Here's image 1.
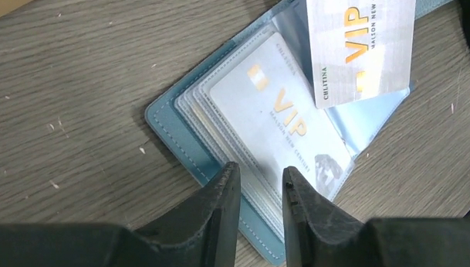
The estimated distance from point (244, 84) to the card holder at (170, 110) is 3.4cm.
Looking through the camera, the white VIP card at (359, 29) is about 15.7cm away.
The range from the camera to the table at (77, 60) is 13.5cm.
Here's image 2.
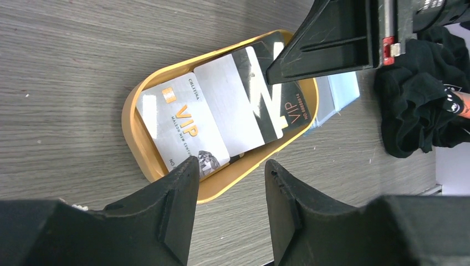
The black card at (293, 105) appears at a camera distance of 22.7cm.
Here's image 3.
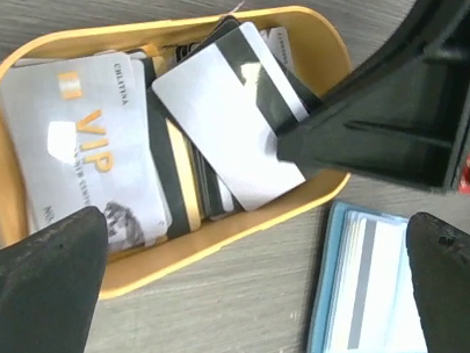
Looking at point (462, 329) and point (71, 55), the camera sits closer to point (462, 329).
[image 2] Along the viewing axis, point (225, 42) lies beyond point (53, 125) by 7.9cm.
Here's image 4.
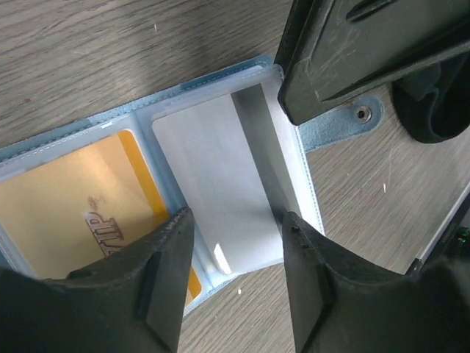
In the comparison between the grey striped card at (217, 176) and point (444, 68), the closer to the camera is the grey striped card at (217, 176).
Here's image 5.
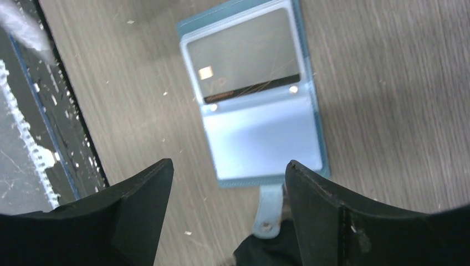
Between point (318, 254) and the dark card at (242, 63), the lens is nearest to point (318, 254).
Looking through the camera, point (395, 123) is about 17.4cm away.
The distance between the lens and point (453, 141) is 16.4cm.
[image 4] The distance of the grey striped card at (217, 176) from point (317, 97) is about 6.2cm.
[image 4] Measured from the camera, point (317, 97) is 10.5cm away.
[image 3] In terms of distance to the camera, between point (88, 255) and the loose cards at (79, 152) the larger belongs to the loose cards at (79, 152).
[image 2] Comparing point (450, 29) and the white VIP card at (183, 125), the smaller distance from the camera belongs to the white VIP card at (183, 125).
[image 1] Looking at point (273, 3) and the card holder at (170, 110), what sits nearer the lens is the card holder at (170, 110).
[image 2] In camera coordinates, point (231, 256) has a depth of 24.5cm.
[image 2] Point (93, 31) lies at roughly 17.2cm from the camera.
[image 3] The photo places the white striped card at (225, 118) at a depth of 23.4cm.
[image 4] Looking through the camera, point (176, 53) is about 14.8cm away.
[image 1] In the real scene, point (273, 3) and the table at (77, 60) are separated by 10.0cm, point to point.
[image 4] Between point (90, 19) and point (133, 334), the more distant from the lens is point (90, 19).
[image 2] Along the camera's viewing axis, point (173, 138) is 19.2cm out.
